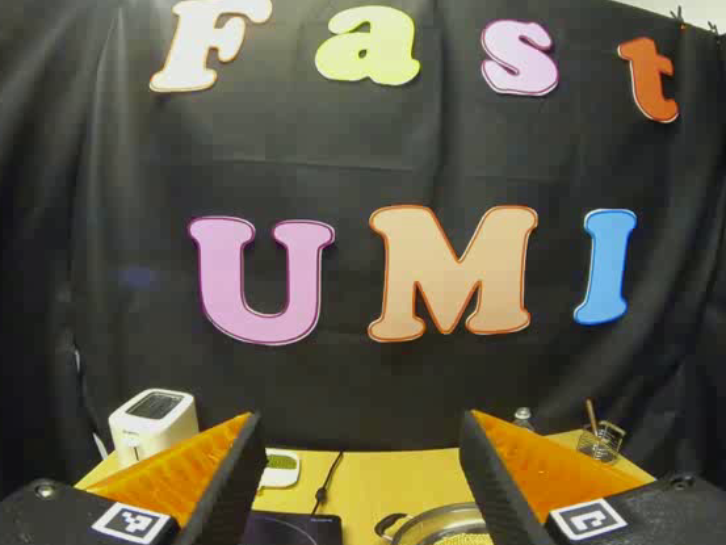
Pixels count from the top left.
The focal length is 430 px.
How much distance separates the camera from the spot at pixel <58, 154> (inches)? 27.7
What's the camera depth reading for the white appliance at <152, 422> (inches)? 25.0
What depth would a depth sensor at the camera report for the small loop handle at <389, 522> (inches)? 20.5
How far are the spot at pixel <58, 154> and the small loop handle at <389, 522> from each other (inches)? 39.6
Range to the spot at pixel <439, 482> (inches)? 28.5
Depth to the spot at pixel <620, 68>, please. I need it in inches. 29.2
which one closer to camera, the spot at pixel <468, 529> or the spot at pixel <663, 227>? spot at pixel <468, 529>
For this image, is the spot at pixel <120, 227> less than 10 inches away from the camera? No.
